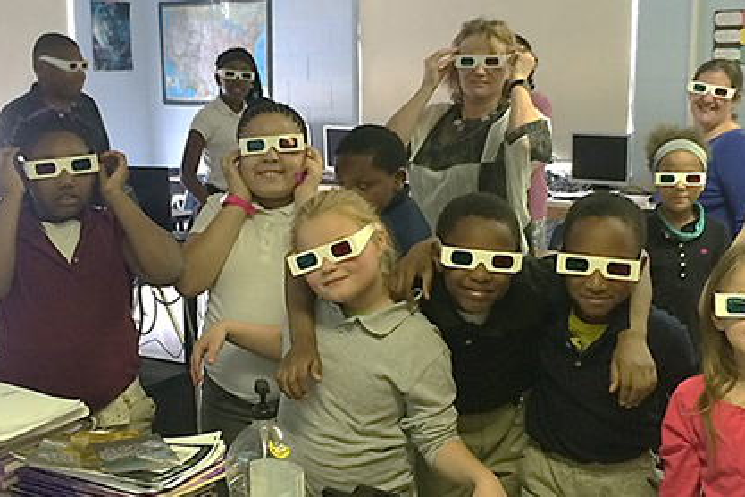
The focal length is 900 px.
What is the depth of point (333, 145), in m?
6.492
